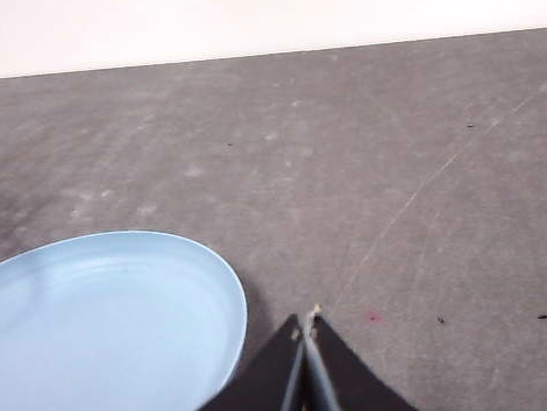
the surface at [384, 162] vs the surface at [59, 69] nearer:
the surface at [384, 162]
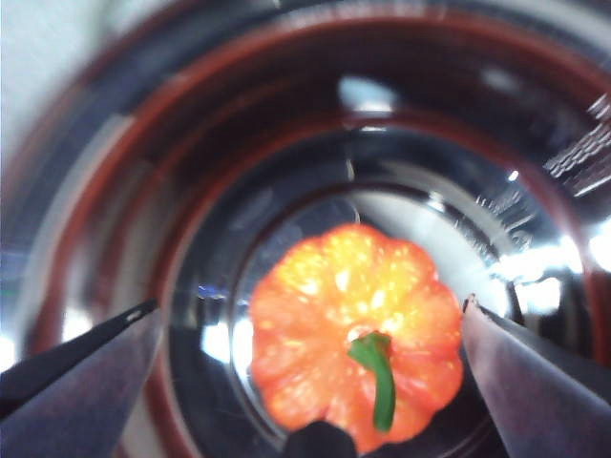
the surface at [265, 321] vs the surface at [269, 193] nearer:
the surface at [265, 321]
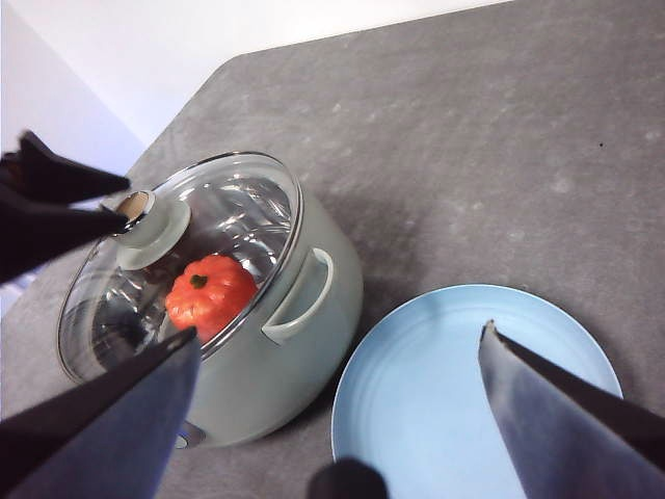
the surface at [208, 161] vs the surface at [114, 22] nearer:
the surface at [208, 161]
